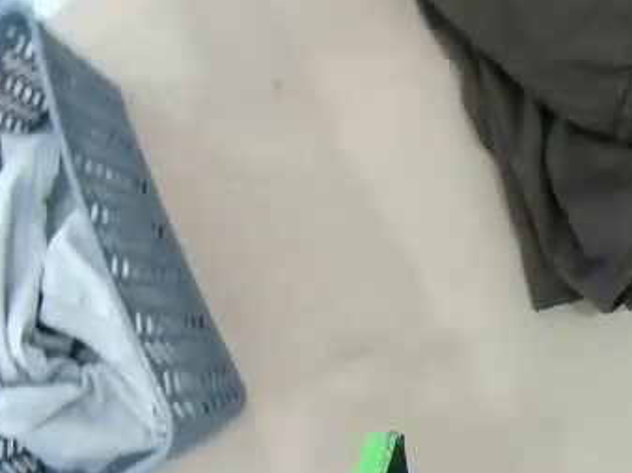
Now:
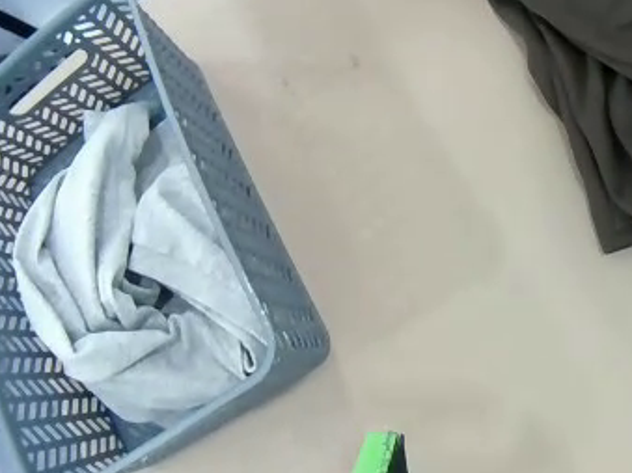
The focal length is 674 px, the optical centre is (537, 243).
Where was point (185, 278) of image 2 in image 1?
[95, 330]
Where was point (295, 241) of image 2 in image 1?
[212, 282]
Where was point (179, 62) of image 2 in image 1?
[90, 88]
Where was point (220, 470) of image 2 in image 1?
out of view
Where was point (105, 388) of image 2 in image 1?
[27, 439]
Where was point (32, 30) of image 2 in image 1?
out of view
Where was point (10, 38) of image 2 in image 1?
out of view
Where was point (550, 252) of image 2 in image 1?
[479, 306]
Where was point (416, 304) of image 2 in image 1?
[337, 356]
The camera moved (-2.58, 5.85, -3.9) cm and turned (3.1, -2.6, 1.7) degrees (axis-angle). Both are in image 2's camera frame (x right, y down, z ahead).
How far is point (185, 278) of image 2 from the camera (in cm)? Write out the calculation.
Match in image 1: (95, 330)
Lens distortion: too large to triangulate
Depth: about 40.1 cm
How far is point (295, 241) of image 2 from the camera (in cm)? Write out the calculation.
Match in image 1: (212, 282)
Lens distortion: too large to triangulate
Depth: about 47.7 cm
